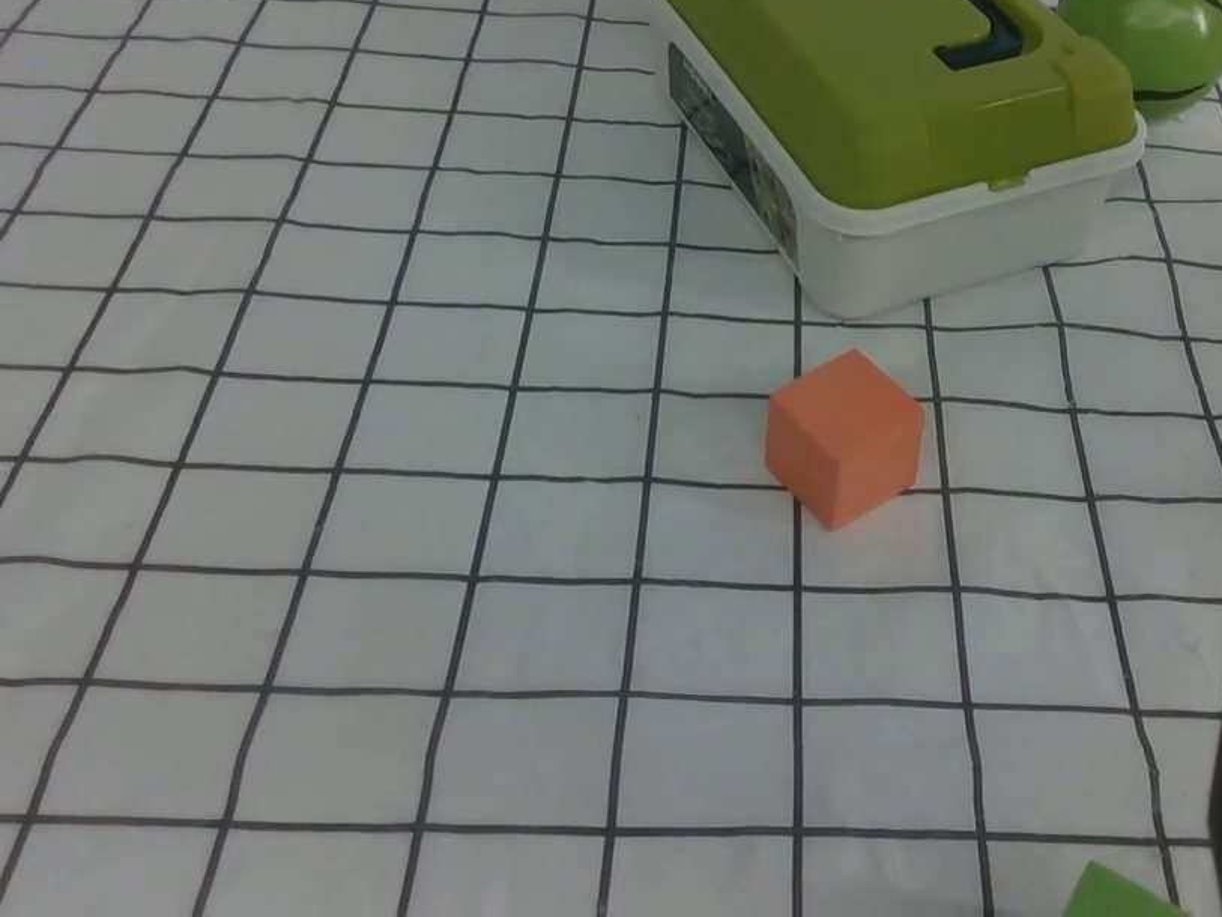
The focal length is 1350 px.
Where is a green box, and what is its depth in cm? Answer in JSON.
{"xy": [884, 75], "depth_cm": 44.7}
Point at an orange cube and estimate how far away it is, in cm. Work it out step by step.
Location: (845, 436)
Opposite edges: (779, 480), (911, 396)
Size in pixels = √((911 - 779)² + (480 - 396)²) = 156 px
Real size ≈ 5.0 cm
Distance from the camera = focal length × real size / size in pixels = 1350 × 5.0 / 156 = 43.3 cm
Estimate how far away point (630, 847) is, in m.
0.350
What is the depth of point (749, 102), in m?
0.480
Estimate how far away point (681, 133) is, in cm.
57.8
